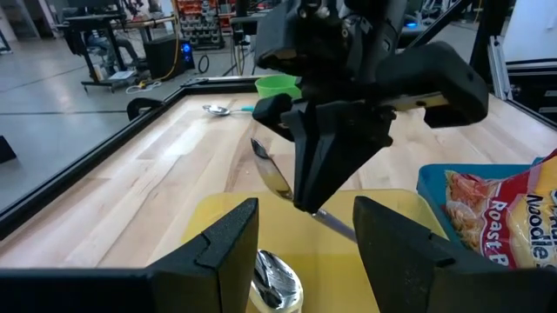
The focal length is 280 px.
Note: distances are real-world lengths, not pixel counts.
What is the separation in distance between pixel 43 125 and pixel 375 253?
413.1 centimetres

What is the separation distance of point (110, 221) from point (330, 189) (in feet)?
0.90

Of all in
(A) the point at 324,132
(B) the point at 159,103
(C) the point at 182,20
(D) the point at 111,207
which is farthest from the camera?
(C) the point at 182,20

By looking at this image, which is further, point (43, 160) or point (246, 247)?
point (43, 160)

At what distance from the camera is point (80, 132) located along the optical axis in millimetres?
2929

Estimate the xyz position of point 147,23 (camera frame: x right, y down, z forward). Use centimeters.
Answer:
(-200.7, -205.1, 419.6)

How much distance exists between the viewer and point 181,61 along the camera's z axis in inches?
180.12

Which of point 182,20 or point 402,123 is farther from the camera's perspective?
point 182,20

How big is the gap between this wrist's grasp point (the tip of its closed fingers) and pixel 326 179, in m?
0.10

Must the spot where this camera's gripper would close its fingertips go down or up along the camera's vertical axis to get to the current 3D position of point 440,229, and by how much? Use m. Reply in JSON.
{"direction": "down", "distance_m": 0.033}

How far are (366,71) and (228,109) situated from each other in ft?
1.57

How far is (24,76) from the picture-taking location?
4800 millimetres

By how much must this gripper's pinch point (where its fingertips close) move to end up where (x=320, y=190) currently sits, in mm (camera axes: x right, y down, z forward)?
(18, 4, 94)

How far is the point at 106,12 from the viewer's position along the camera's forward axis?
367.7cm

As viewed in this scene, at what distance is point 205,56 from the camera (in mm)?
4929

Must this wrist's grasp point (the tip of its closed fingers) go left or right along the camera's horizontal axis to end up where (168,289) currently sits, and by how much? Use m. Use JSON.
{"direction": "left", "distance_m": 0.026}

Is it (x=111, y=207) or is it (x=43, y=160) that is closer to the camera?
(x=111, y=207)

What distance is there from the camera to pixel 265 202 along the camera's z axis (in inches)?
10.41

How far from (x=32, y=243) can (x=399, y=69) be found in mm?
400

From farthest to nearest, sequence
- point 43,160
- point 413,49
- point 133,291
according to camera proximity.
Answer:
point 43,160 → point 413,49 → point 133,291

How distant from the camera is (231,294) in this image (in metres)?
0.07

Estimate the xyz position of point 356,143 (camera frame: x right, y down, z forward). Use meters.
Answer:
(0.055, -0.012, 0.205)

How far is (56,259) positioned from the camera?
28.5 centimetres

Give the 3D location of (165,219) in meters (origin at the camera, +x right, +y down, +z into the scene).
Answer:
(-0.135, 0.071, 0.329)

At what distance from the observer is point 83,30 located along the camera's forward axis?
357.5cm

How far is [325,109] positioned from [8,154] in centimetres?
338.9

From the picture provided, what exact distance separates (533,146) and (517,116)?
0.401 feet
